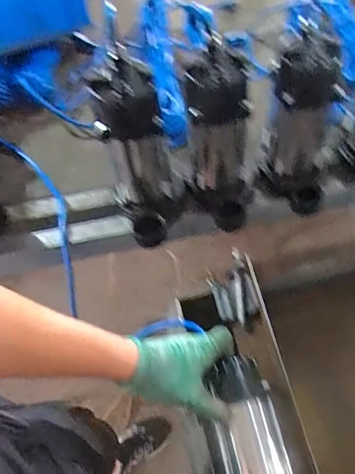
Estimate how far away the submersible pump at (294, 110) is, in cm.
66.7
